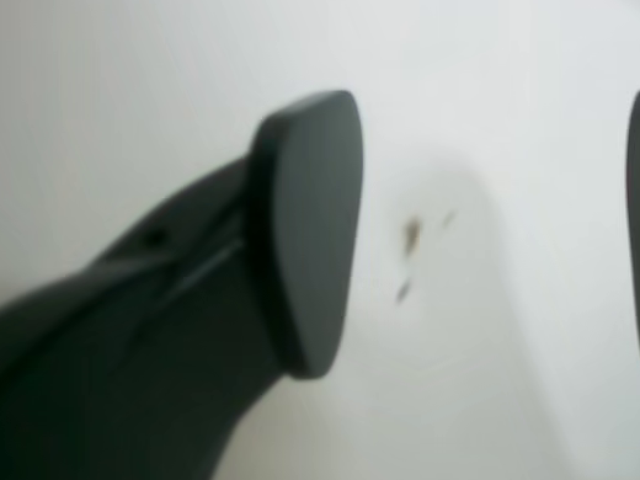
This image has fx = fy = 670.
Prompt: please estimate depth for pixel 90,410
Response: around 0.075 meters

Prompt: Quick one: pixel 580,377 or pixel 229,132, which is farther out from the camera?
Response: pixel 229,132

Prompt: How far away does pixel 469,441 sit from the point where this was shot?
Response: around 0.157 meters

